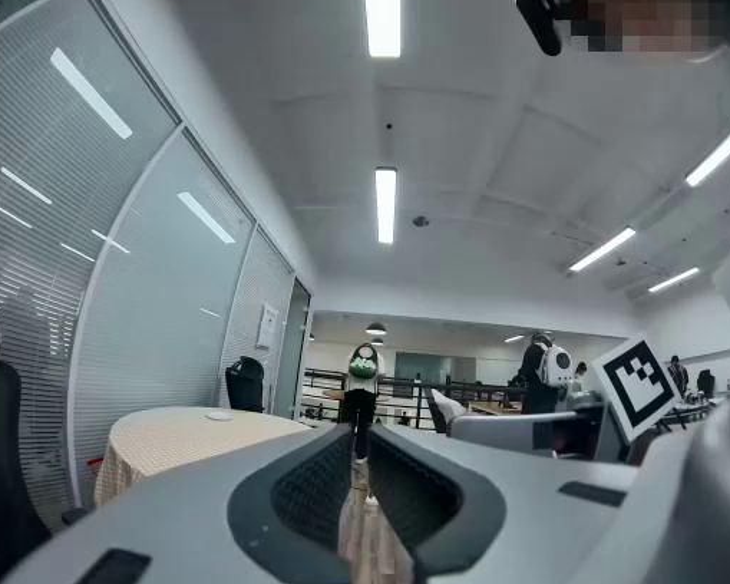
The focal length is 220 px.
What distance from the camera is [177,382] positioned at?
101.4cm

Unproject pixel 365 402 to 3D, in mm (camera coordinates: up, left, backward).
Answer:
(-1251, -12, -2257)

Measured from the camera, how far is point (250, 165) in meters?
1.682

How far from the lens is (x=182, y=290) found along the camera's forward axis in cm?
110.7

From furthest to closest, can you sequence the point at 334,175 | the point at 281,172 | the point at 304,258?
the point at 304,258 > the point at 334,175 > the point at 281,172

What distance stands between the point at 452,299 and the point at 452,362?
2099 mm

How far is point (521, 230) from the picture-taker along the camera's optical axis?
3.228 m

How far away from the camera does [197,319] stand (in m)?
1.234

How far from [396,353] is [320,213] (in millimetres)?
3554

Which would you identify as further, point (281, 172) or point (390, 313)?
point (390, 313)

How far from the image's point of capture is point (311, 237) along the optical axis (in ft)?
11.418

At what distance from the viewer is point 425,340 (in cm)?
515.9

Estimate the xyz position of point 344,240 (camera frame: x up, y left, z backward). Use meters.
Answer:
(0.966, 0.365, -4.002)

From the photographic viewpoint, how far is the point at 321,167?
8.694ft

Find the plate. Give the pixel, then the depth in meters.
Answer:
[221, 415], 0.957 meters

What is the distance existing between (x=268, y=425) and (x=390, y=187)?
2.158 metres

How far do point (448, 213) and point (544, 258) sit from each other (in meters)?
2.433

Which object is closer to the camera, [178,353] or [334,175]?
[178,353]
